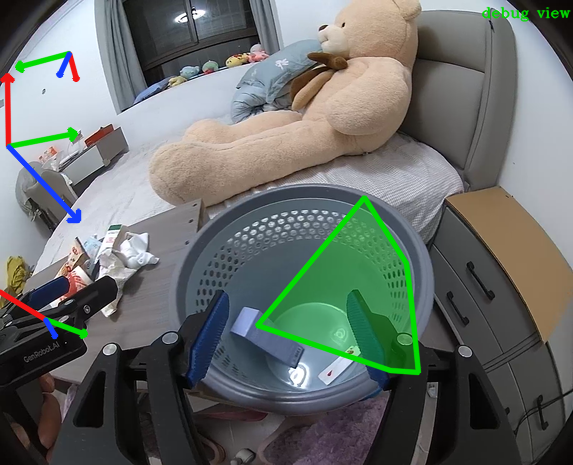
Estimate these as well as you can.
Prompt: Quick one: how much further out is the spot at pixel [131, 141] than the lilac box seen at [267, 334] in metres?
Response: 1.086 m

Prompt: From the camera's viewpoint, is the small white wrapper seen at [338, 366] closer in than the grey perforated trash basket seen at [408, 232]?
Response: No

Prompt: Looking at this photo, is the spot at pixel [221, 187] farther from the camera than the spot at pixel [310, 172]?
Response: No

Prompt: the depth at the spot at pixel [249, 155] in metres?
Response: 0.495 m

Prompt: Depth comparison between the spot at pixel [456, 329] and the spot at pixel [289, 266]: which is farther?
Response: The spot at pixel [456, 329]

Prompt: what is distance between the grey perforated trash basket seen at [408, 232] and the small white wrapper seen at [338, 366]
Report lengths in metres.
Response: 0.265 m

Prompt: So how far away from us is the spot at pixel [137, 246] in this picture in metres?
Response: 0.271 m

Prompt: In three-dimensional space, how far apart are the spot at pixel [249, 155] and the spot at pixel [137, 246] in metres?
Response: 0.338 m

